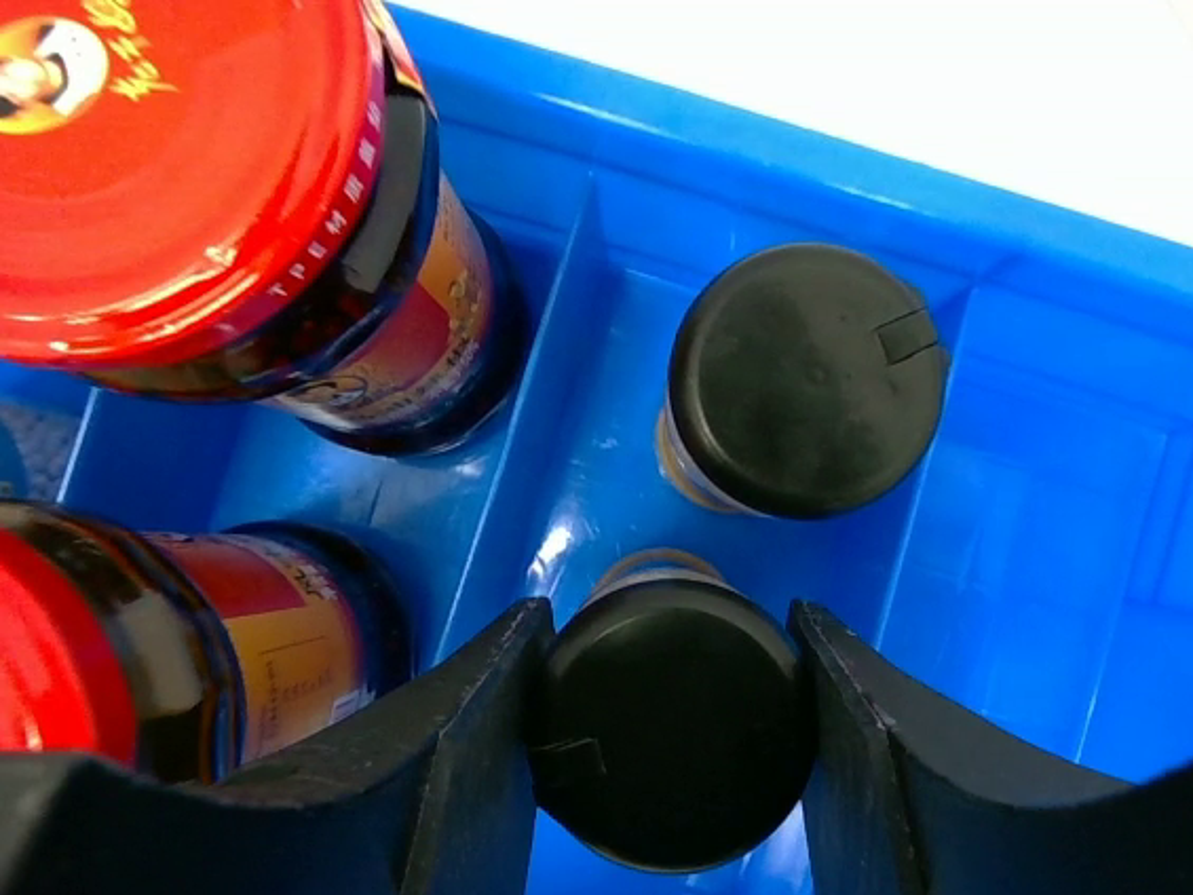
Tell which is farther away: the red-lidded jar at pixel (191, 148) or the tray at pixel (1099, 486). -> the tray
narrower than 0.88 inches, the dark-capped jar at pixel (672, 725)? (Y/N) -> N
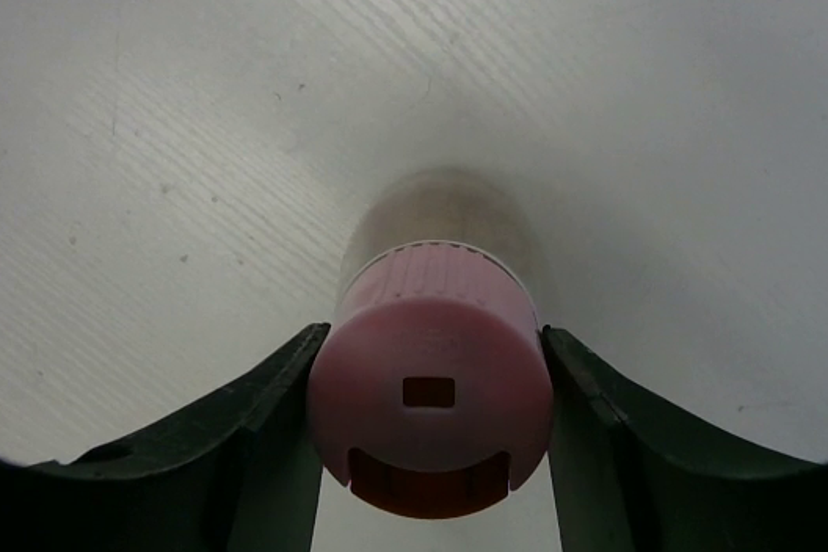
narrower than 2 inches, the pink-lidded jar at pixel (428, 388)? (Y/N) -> Y
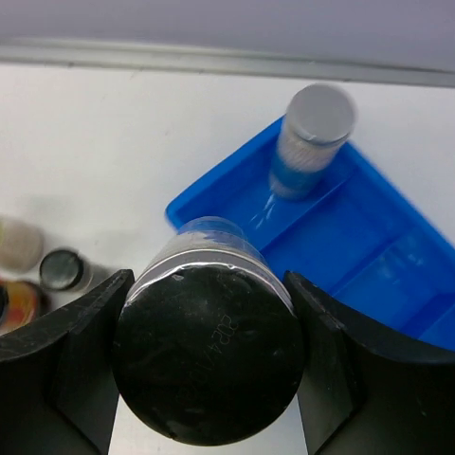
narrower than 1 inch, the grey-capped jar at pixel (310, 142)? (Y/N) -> N
